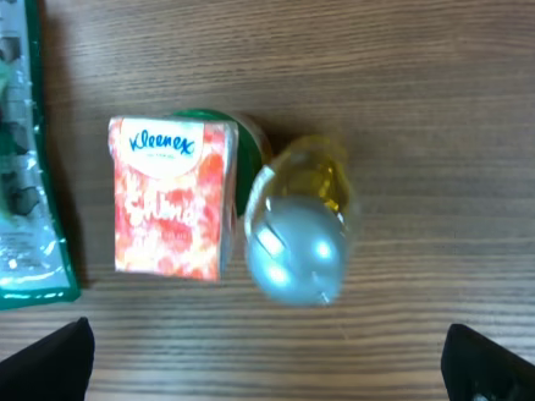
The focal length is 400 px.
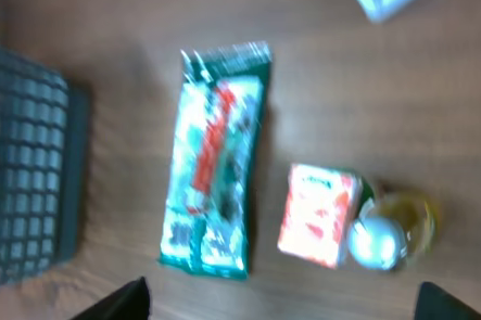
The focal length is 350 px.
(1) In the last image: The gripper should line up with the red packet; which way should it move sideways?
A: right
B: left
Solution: A
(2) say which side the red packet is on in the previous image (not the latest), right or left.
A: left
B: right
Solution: A
